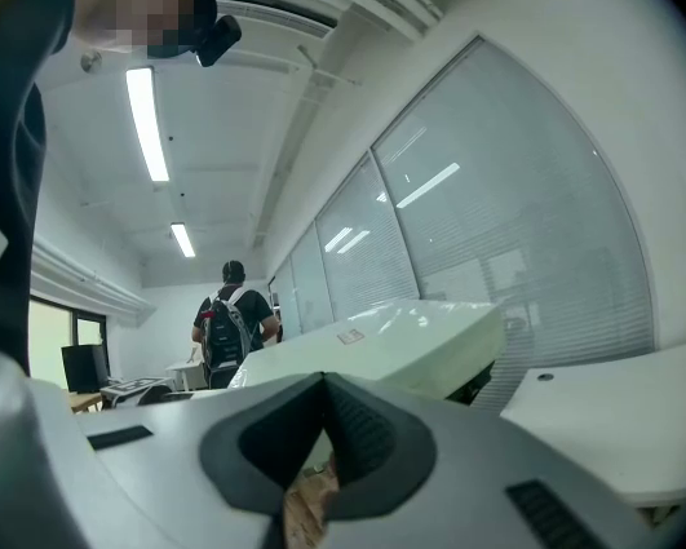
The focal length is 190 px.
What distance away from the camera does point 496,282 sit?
780 mm

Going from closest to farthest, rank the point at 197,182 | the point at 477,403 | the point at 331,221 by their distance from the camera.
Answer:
the point at 477,403 < the point at 331,221 < the point at 197,182

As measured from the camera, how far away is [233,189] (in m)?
2.739

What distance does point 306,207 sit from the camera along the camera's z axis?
233.8 centimetres

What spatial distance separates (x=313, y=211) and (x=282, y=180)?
4.172 ft

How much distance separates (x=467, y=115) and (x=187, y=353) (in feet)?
17.098

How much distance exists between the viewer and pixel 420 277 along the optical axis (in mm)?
1135

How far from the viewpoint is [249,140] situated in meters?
2.044

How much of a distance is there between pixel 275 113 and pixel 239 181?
128.6 cm

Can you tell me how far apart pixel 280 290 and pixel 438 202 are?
310.3cm

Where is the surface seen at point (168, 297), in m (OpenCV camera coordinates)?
(-3.775, 0.507, 3.283)

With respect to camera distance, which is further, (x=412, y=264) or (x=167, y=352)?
(x=167, y=352)

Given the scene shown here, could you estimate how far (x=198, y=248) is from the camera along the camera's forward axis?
12.488 feet

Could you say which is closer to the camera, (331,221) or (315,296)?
(331,221)

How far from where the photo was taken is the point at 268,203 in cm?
333.5

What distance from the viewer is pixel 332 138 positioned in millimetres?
1775

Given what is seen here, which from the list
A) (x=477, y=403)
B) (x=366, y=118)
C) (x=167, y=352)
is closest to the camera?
(x=477, y=403)

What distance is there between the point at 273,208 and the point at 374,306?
302.6cm

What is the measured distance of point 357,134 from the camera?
1473 millimetres

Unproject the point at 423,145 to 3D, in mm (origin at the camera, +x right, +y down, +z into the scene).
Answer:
(493, -773, 1018)

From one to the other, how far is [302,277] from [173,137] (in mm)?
2429

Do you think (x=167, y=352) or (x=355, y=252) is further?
(x=167, y=352)

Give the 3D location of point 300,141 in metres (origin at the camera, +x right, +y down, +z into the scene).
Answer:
(-0.553, -1.828, 2.322)
